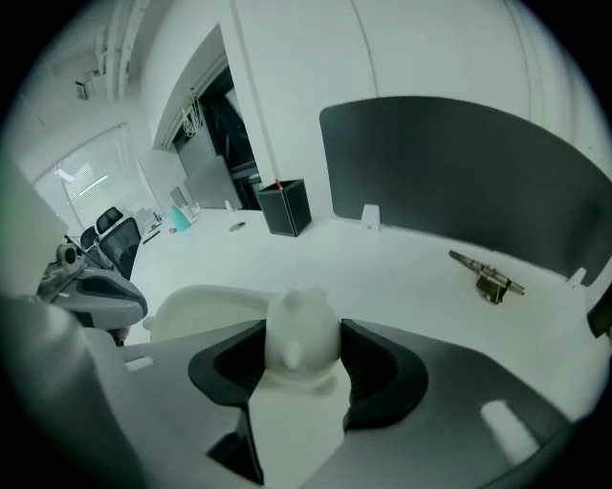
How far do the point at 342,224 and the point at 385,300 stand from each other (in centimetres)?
20.6

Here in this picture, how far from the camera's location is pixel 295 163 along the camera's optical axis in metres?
0.545

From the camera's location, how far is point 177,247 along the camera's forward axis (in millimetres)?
483

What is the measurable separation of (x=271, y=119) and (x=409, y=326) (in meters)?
0.738

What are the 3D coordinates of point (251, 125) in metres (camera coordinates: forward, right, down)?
(0.489, -0.238, -0.523)

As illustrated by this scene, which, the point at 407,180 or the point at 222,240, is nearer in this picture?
the point at 407,180

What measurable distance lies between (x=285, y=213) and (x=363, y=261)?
189mm

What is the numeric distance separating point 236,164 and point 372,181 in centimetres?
139.0

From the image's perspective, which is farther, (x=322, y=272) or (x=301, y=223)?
(x=301, y=223)

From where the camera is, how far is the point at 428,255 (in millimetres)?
212

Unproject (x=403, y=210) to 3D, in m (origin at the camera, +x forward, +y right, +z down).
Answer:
(0.239, 0.182, -0.069)

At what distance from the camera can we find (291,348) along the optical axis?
0.273ft

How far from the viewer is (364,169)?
0.235m

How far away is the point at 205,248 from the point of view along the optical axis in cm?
40.9

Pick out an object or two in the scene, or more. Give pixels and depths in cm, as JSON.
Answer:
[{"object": "small white eared figurine", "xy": [300, 329], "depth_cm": 8.9}]

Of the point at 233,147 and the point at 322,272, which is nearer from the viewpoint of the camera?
the point at 322,272

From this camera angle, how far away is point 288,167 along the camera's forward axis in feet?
1.884

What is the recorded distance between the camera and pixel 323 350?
0.087 meters
